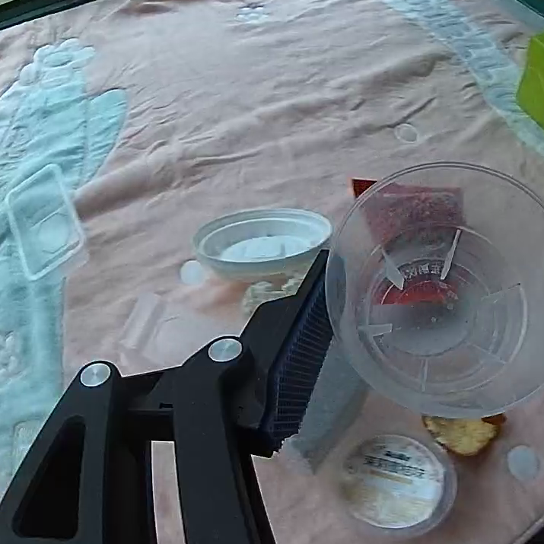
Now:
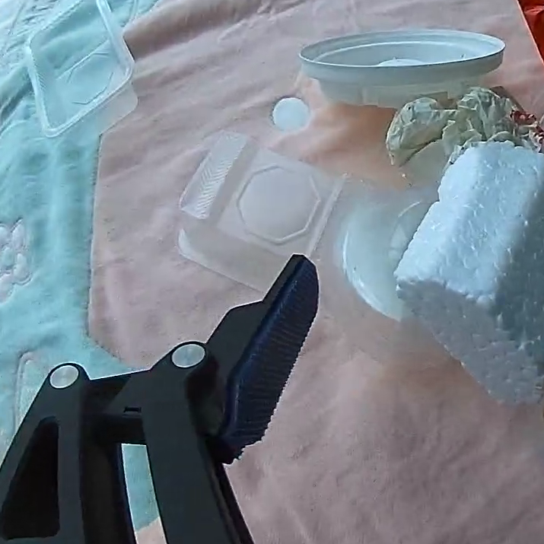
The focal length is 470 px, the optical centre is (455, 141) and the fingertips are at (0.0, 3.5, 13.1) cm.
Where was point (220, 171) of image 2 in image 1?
[142, 319]
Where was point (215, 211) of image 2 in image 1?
[140, 344]
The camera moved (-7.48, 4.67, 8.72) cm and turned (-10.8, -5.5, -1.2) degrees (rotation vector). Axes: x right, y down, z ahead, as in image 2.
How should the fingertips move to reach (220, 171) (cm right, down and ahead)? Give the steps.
In image 1: (142, 319)
Lens distortion: too large to triangulate
Depth ~ 16.6 cm
Right of the camera ~ -9.1 cm
Down from the camera ~ 1.2 cm
From the fingertips = (right, down, depth) - fingertips = (-9.1, 1.2, 16.6) - (0.0, 3.5, 13.1) = (-9.1, -2.3, 3.5) cm
Would the fingertips close on that exact spot? no
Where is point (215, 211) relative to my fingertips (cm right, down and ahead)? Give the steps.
In image 1: (140, 344)
Lens distortion: too large to triangulate
Depth ~ 15.8 cm
Right of the camera ~ -9.0 cm
Down from the camera ~ 2.6 cm
From the fingertips = (right, down, depth) - fingertips = (-9.0, 2.6, 15.8) - (0.0, 3.5, 13.1) = (-9.0, -0.9, 2.7) cm
Would the fingertips close on that exact spot? no
